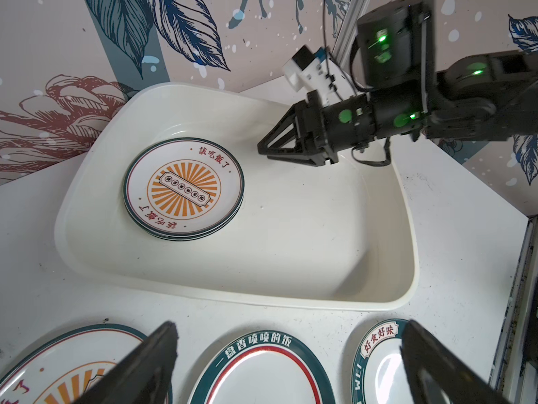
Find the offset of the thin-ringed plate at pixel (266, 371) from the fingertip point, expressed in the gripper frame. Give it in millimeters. Roughly 26mm left, 229mm down and 111mm forward.
